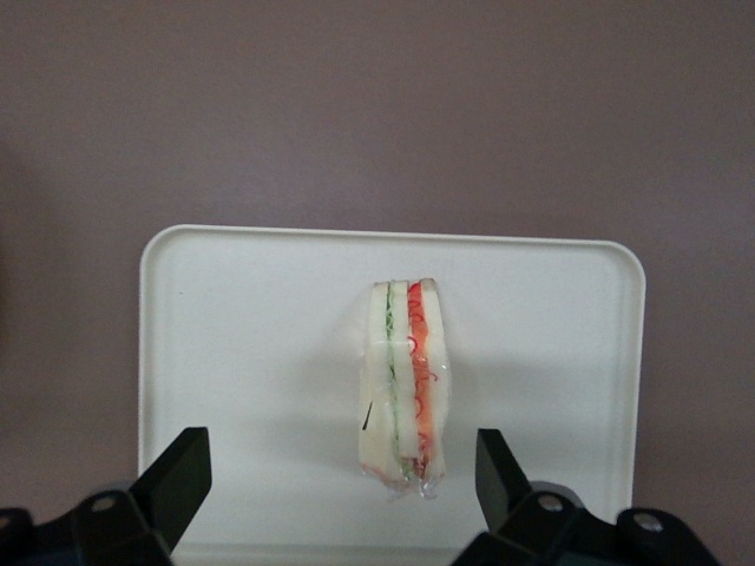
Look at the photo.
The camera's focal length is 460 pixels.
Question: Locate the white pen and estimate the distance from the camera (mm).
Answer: white pen not visible

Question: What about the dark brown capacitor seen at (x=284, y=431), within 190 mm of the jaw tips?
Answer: not in this picture

Question: How far away is the sandwich seen at (x=406, y=384) from the hand's fingertips (mm)? Digits only.
Answer: 137

